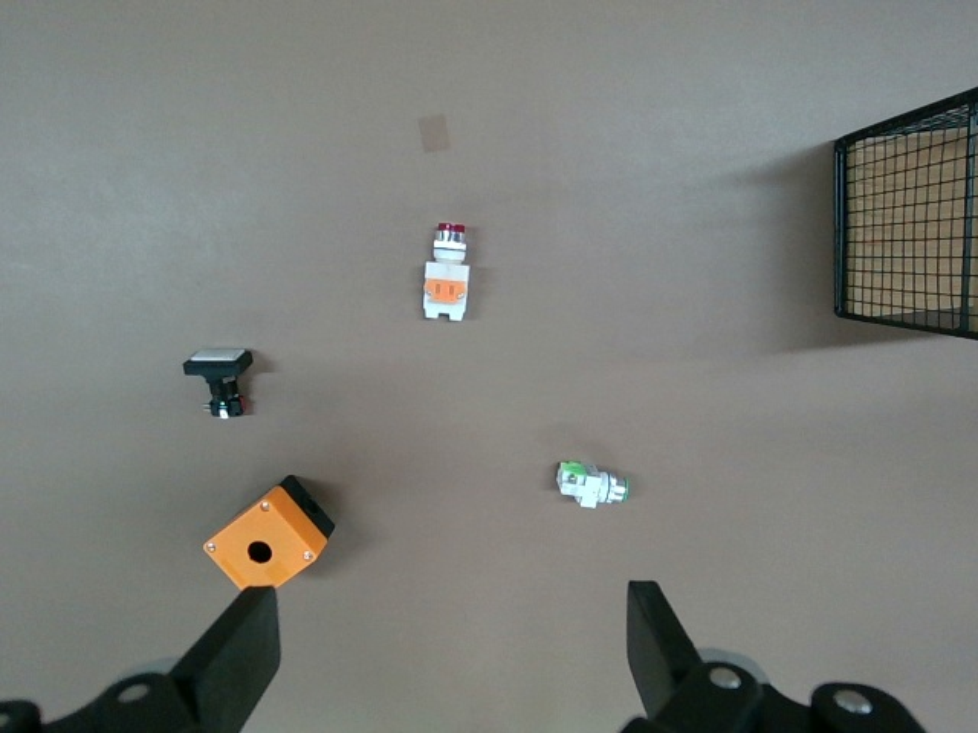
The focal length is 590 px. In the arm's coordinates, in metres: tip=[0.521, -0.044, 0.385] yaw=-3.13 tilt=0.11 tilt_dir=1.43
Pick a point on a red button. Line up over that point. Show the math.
Red button: pixel (446, 280)
Spot straight below the gripper: (489, 355)
Gap right in the image ≈ -0.034 m
Gap up in the image ≈ 0.071 m
Image right, in the arm's axes = (cos(yaw), sin(yaw)) = (cos(-3.13), sin(-3.13)) = (-1.000, -0.012)
Image up, in the arm's axes = (-sin(yaw), cos(yaw)) = (0.012, -1.000)
Move = gap right · image right + gap up · image up = -0.034 · (-1.000, -0.012) + 0.071 · (0.012, -1.000) = (0.035, -0.071) m
New position = tip + move = (0.521, -0.044) + (0.035, -0.071) = (0.556, -0.115) m
Length of the move = √(0.035² + (-0.071)²) = 0.079 m
Lined up to begin with (within 0.02 m)? 0.079 ≥ 0.02, so no
